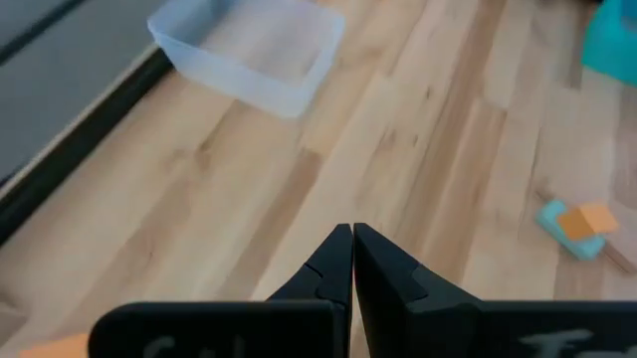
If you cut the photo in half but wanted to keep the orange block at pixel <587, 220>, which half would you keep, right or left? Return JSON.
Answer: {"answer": "right"}
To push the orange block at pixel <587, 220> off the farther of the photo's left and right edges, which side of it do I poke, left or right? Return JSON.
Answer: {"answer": "right"}
